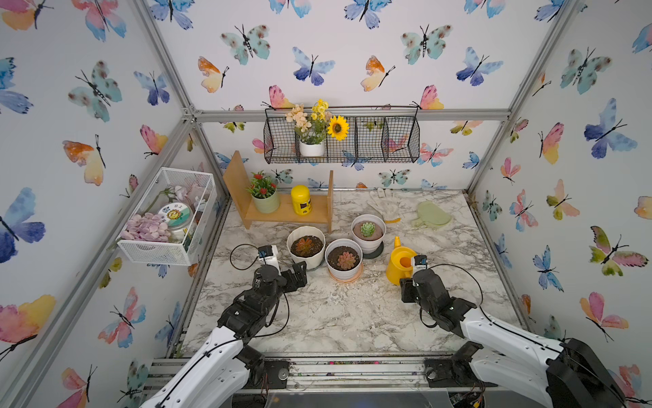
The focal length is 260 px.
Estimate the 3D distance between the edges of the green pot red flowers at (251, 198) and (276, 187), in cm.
10.4
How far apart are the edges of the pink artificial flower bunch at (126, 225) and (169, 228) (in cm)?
8.7
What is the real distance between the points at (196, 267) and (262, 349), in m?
0.452
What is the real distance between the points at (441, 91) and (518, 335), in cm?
79.4
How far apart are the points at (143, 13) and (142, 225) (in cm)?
59.6
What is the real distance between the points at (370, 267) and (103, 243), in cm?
78.0
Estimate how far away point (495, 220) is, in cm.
108.9
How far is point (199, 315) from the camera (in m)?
0.867
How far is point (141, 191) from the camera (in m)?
0.686
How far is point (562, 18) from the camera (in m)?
0.722
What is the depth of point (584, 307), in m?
0.687
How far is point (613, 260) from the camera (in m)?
0.610
